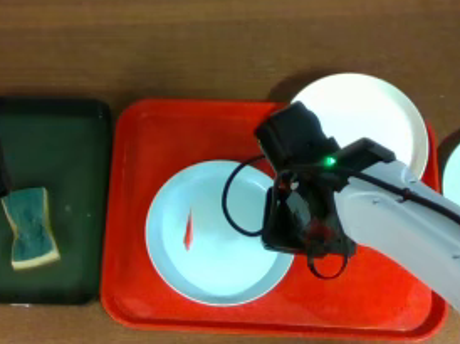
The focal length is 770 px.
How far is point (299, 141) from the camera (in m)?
0.720
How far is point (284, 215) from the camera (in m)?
0.826
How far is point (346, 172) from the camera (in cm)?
64.0
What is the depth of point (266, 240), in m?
0.817
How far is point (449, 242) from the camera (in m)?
0.526
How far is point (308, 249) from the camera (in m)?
0.816
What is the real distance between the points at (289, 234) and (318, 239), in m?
0.046
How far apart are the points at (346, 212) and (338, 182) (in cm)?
2.6
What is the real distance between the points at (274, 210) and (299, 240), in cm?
4.6
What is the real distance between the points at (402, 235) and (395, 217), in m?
0.015
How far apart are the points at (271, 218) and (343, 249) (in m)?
0.083
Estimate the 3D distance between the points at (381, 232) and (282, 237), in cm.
23.1
